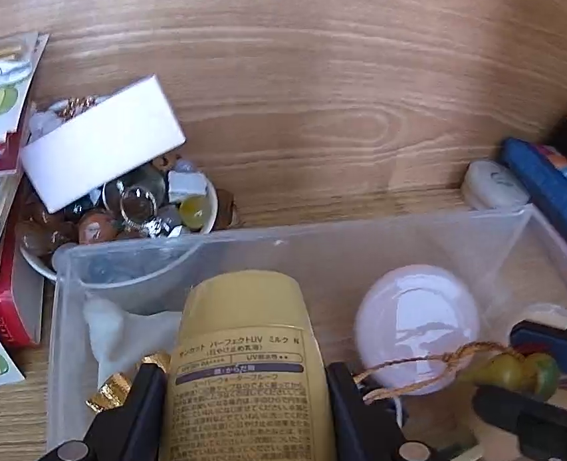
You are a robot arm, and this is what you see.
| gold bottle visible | YES |
